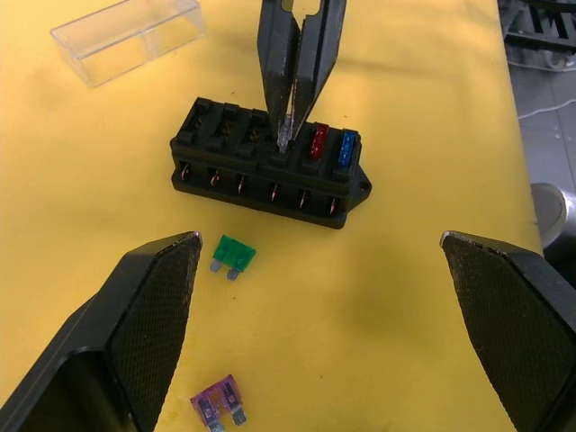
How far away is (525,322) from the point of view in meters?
0.067

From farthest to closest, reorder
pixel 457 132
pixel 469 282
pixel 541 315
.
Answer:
pixel 457 132 > pixel 469 282 > pixel 541 315

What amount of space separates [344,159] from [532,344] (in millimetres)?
113

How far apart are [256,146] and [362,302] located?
0.089m

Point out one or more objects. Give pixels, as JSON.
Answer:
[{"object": "clear cover", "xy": [127, 39]}]

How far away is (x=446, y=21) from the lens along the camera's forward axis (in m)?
0.286

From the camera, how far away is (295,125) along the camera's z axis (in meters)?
0.162

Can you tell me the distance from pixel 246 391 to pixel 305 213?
8.5 cm

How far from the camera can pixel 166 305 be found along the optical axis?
7.5 centimetres

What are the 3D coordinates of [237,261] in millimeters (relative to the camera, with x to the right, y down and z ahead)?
(-24, 22, 169)

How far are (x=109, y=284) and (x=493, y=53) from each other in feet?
1.008

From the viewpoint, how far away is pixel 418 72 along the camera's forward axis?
0.250 m

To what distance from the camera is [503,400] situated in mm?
74

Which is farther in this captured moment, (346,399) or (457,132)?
(457,132)

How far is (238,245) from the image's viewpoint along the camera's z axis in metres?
0.173

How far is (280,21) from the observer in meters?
0.144

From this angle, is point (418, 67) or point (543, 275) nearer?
point (543, 275)

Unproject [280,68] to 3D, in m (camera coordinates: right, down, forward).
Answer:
(-0.003, -0.061, 0.148)
